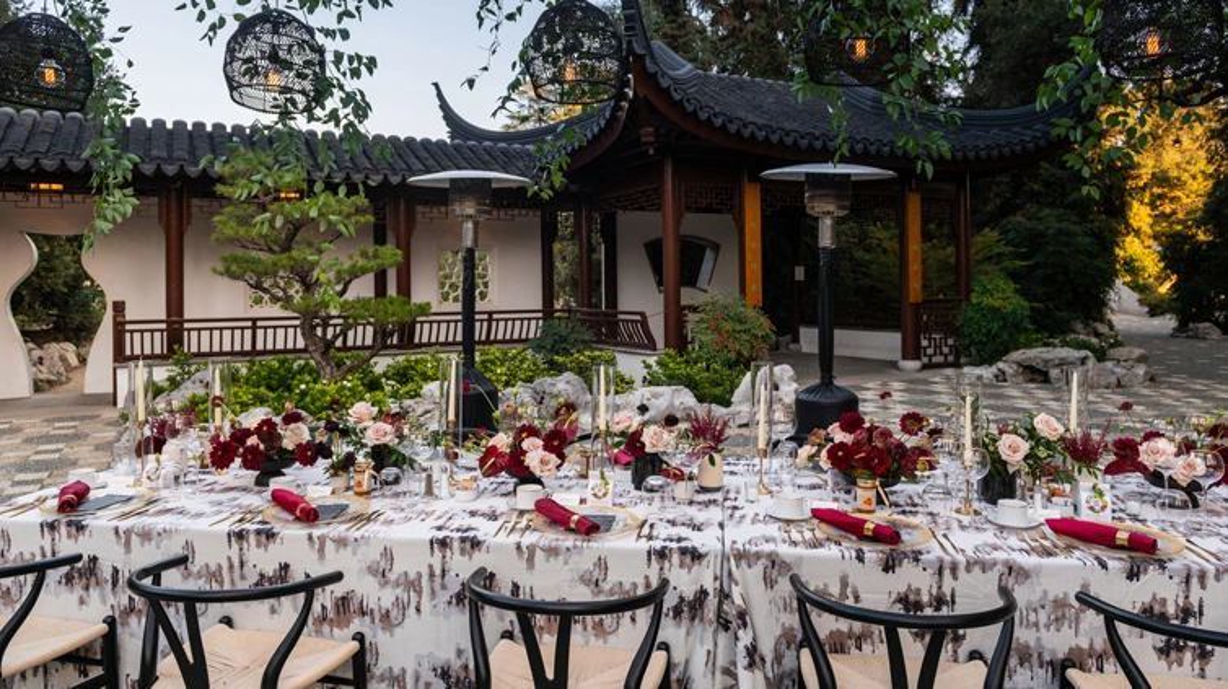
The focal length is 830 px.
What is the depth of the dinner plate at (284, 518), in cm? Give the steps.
Edges: (260, 515), (370, 505)
True size ≈ 30.2 cm
Size in the image = √((370 − 260)² + (515 − 505)²) = 110 px
Distance from the camera = focal length × true size / size in the image = 830 × 30.2 / 110 = 227.9 cm
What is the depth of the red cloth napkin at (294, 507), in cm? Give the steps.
Edges: (272, 488), (317, 521)
True size ≈ 14.7 cm
Size in the image = √((317 − 272)² + (521 − 488)²) = 56 px
Distance from the camera = focal length × true size / size in the image = 830 × 14.7 / 56 = 217.9 cm
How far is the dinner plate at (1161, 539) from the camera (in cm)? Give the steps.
Edges: (1048, 528), (1185, 547)
True size ≈ 32.3 cm
Size in the image = √((1185 − 1048)² + (547 − 528)²) = 138 px
Distance from the camera = focal length × true size / size in the image = 830 × 32.3 / 138 = 194.3 cm
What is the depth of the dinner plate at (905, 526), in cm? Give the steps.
Edges: (817, 531), (932, 531)
True size ≈ 28.3 cm
Size in the image = 932 − 817 = 115 px
Distance from the camera = focal length × true size / size in the image = 830 × 28.3 / 115 = 204.3 cm
